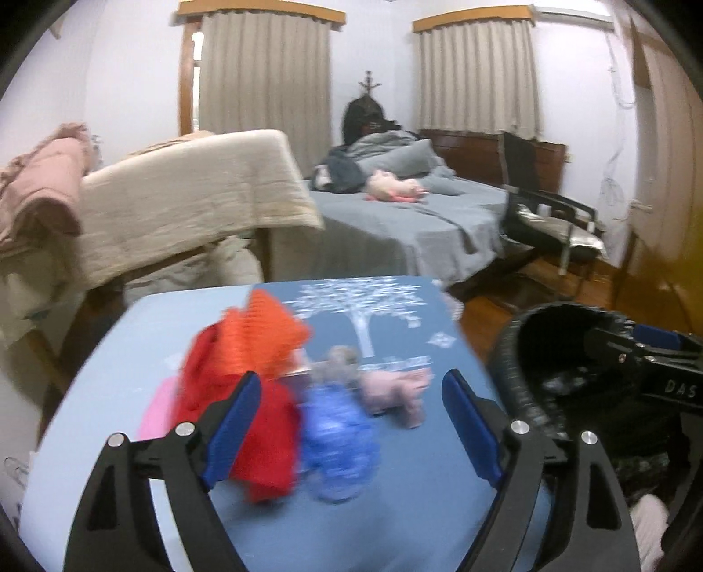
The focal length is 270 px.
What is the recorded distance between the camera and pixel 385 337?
0.34 m

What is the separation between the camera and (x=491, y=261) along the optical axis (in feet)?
4.18

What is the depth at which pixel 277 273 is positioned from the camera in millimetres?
784

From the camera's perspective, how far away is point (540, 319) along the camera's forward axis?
13.70 inches

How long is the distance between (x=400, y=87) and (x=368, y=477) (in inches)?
149.21

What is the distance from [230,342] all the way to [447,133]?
311.6 cm

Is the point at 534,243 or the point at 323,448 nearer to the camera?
the point at 323,448

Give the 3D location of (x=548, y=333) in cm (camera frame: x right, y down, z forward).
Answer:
(32.7, 5.5, 35.8)

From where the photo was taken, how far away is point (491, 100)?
1.83m

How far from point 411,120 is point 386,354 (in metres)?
3.38

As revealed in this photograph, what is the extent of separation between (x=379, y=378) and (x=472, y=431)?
16.3 centimetres

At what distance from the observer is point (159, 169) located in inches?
18.06

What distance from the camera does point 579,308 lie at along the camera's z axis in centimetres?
33.6

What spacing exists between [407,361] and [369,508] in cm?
17.4

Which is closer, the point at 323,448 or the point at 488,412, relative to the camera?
the point at 488,412

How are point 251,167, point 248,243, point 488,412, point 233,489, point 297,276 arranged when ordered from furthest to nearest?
point 248,243, point 297,276, point 251,167, point 233,489, point 488,412

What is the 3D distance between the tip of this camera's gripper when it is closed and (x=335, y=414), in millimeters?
92

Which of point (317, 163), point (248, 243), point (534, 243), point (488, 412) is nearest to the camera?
point (488, 412)

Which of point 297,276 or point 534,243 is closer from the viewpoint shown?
point 297,276

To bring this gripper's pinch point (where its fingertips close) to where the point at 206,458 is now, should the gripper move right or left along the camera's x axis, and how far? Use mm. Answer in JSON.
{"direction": "left", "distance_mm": 43}

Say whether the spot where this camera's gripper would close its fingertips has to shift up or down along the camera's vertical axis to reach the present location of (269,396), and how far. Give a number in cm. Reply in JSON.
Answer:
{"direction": "down", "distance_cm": 2.7}

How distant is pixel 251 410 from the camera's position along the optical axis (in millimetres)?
102

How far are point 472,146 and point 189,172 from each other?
2716mm

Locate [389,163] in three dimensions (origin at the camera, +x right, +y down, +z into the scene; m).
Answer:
(0.240, -0.862, 1.543)

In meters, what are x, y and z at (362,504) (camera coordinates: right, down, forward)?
(0.008, 0.156, 0.162)

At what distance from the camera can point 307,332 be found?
207 mm

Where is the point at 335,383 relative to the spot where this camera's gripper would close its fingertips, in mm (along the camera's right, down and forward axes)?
(-14, 40, 105)
